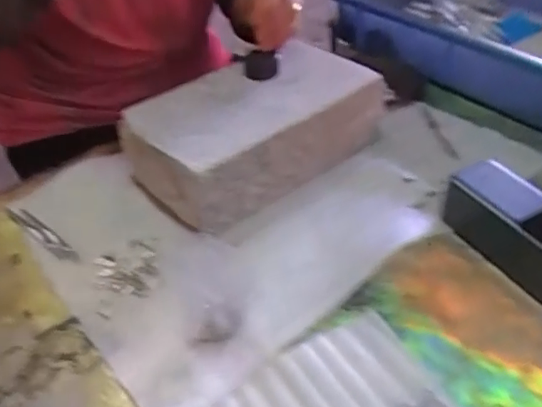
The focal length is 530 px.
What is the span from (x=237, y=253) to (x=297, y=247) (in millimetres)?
52

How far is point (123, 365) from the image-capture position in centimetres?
39.5

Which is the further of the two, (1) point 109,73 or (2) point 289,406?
(1) point 109,73

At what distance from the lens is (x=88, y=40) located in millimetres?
648

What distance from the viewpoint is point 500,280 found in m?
0.456

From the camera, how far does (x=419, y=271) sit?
17.77 inches

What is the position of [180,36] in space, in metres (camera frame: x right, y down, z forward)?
(-0.141, -0.261, 0.825)

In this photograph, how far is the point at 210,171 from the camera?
1.492 feet

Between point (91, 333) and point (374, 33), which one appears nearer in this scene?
point (91, 333)

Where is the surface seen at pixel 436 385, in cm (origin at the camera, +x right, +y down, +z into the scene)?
(11.4, 12.6, 37.5)

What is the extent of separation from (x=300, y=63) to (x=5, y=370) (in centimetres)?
41.9

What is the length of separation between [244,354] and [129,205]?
21.5cm

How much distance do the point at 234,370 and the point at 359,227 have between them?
0.177 meters

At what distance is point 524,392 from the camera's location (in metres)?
0.372

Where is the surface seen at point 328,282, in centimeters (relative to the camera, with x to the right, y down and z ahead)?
(4.7, 6.5, 44.4)

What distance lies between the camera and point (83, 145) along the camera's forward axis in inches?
29.52

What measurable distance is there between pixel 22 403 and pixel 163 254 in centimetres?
16.6

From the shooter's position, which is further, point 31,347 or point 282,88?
point 282,88

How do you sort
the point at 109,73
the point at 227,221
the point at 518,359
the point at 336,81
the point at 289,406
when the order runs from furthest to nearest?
the point at 109,73
the point at 336,81
the point at 227,221
the point at 518,359
the point at 289,406

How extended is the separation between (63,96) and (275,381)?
54.1cm

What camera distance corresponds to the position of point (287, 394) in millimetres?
371

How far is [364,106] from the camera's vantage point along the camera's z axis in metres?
0.549

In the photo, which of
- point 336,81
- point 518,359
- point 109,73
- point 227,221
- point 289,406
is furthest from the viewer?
point 109,73
